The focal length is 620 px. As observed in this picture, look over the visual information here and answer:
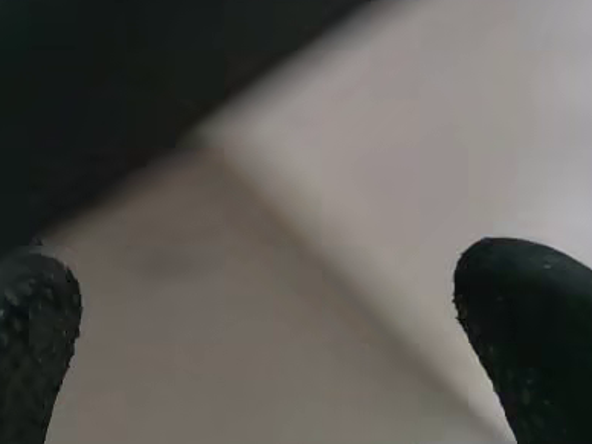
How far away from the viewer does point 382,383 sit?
84.0 cm

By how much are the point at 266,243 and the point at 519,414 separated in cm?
80.8

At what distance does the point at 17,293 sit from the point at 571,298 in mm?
67

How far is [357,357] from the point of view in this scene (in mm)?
846

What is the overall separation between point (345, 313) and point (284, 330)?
0.298 ft

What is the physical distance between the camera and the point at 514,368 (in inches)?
3.37

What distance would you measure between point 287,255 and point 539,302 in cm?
80.8

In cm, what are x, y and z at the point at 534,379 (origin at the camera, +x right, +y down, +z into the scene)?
(2.9, 2.0, 8.1)

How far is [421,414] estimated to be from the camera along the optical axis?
33.01 inches

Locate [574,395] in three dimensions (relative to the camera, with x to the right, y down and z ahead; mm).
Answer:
(31, 19, 73)

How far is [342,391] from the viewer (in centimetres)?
82.5

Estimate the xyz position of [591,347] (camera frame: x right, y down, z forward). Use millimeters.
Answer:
(33, 14, 73)

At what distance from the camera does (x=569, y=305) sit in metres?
0.079

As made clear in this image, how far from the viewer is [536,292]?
0.275ft

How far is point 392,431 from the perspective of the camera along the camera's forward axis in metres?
0.824

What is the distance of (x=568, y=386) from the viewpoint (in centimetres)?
7.5
